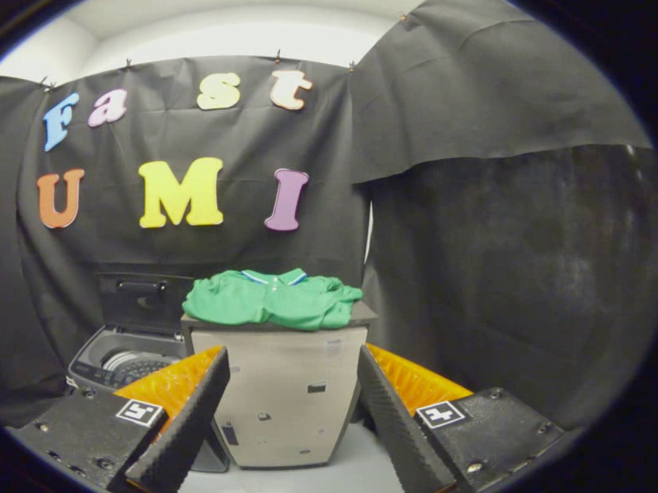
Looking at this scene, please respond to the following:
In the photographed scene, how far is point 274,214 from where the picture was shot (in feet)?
3.372

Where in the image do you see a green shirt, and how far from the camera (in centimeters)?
[274,298], 48.5 centimeters

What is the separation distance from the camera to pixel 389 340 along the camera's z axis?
0.968 m

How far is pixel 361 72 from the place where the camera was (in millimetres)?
881

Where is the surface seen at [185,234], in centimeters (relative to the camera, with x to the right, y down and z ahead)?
(-57.7, -5.9, 91.5)

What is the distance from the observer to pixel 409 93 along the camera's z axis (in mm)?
626

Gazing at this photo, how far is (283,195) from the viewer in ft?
3.359

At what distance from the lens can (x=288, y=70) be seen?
921mm

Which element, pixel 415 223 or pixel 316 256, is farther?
pixel 316 256

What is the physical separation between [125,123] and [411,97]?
45.30 inches

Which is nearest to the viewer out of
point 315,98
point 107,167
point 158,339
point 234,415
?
point 234,415

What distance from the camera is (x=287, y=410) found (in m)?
0.502

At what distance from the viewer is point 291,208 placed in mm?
1046

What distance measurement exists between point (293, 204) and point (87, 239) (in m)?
0.976

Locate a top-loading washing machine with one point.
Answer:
(122,363)

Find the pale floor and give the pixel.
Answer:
[340,487]

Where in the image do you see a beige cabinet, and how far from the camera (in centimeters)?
[285,393], 48.5 centimeters

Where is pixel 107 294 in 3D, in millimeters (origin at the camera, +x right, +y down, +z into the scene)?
(-705, 178, 570)

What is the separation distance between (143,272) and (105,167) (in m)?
0.577

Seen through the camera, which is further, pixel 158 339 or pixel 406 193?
pixel 406 193

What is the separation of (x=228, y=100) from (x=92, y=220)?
0.858 m
